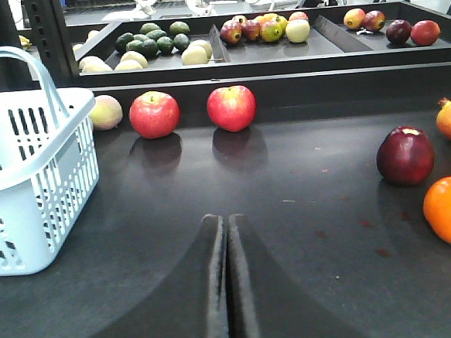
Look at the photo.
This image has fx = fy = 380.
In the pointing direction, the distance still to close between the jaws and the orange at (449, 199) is 0.292 meters.
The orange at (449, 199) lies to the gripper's right.
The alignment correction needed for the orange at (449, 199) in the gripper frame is 0.264 meters to the right and 0.145 meters down.
